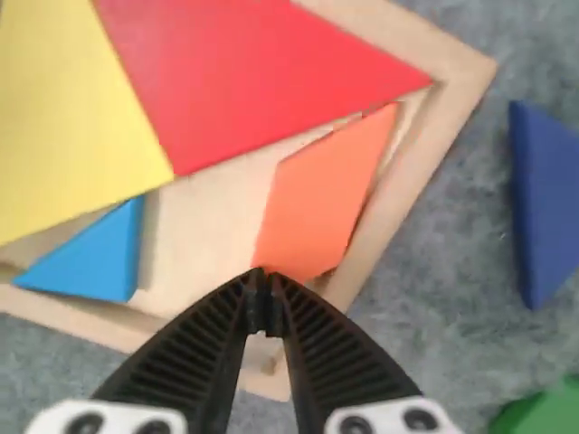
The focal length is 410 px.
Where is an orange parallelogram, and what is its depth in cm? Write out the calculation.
Position in the image: (321, 199)
Edge pixels: (277, 167), (365, 200)
Size in pixels = sqrt((365 - 277)^2 + (200 - 167)^2) = 94 px
Real size: about 2.8 cm
Depth = focal length * real size / size in pixels = 410 * 2.8 / 94 = 12.2 cm
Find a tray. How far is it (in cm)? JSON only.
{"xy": [452, 117], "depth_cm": 11.2}
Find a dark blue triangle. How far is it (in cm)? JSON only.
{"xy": [547, 199], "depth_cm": 11.8}
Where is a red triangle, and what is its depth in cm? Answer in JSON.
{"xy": [252, 73], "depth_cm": 10.7}
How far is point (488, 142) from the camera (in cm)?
11.9
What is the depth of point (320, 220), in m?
0.126
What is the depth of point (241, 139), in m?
0.114
